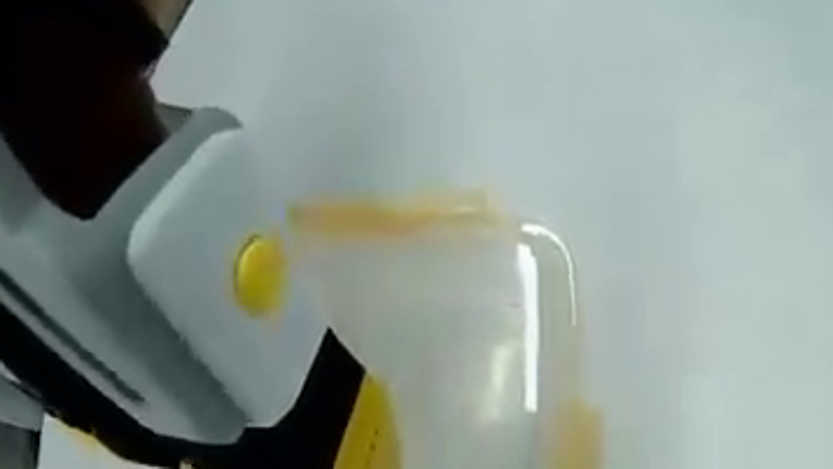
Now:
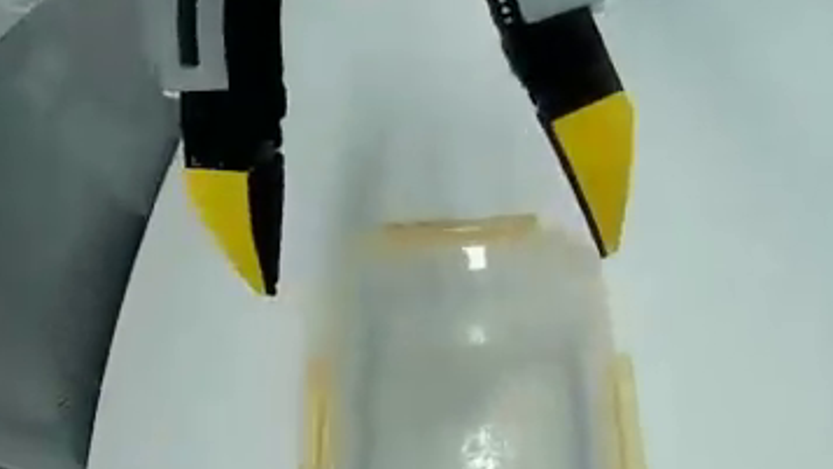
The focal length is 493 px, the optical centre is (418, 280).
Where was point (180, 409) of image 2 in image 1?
hidden
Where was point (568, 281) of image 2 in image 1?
[568, 264]
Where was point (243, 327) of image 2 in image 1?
hidden
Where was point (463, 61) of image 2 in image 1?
out of view
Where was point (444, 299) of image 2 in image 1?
[413, 273]
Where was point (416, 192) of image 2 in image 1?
[401, 133]
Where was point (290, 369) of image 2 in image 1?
hidden
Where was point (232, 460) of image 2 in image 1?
hidden
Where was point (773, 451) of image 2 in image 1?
out of view
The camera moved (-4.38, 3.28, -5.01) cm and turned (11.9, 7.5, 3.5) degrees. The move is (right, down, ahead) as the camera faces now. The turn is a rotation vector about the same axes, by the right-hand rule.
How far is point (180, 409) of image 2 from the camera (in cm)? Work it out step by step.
Same point in image 1: hidden, so can't triangulate
Depth by eye ≈ 24.9 cm
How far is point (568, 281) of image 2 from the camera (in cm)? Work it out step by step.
Same point in image 1: (568, 264)
Lens distortion: small
With the camera's turn undone = (568, 264) rotated by (-11.9, -7.5, -3.5) degrees = (503, 359)
Shift in y = 359 - 281 = 78 px
Pixels from centre = 359 - 280 = 79 px
Depth = (focal length × move down - pixels from centre × move ahead) / shift = (493 × 3.28 - 79 × (-5.01)) / 78 = (1617.04 - (-395.79)) / 78 = 2012.83 / 78 = 25.8 cm
